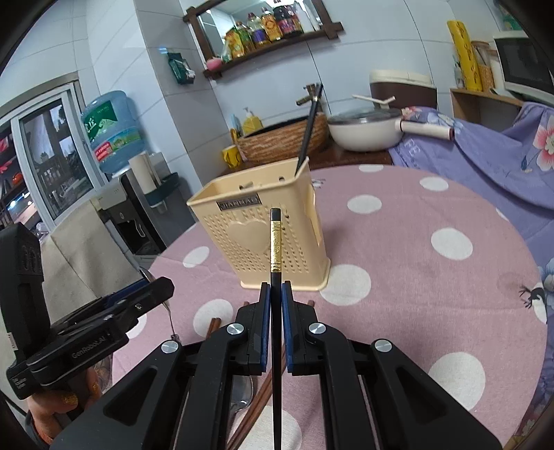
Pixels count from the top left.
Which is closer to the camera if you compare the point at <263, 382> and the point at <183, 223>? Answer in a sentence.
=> In the comparison between the point at <263, 382> and the point at <183, 223>, the closer to the camera is the point at <263, 382>.
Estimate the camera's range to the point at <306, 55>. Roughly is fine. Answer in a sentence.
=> The distance between the lens and the point at <306, 55> is 80 cm.
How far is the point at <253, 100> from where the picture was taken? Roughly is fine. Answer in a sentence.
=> The point at <253, 100> lies at roughly 102 cm from the camera.
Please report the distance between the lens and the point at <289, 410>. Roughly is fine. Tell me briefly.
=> The point at <289, 410> is at a depth of 14 cm.
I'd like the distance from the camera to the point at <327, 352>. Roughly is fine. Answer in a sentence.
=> The distance between the lens and the point at <327, 352> is 6 cm.
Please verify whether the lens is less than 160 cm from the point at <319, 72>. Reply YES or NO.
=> YES.
